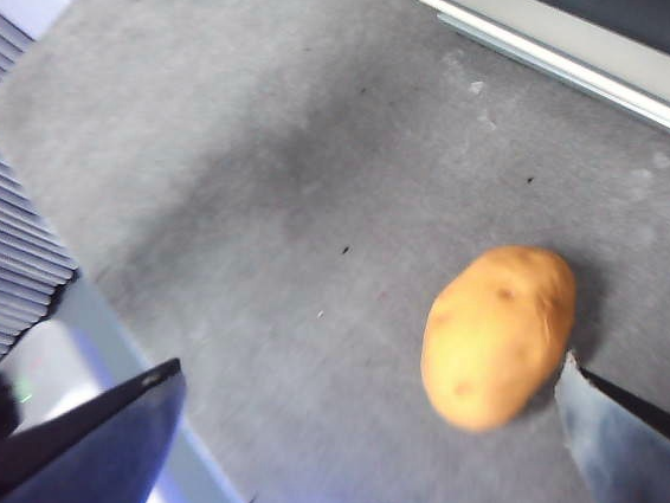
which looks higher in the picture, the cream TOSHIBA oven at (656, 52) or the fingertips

the cream TOSHIBA oven at (656, 52)

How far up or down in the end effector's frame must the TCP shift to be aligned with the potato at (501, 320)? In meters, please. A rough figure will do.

down: 0.04

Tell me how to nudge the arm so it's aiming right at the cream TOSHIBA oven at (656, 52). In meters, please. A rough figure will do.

right: 0.13, up: 0.08

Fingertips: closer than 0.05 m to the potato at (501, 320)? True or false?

false

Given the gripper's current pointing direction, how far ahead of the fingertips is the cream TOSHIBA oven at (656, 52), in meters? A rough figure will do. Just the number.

0.15

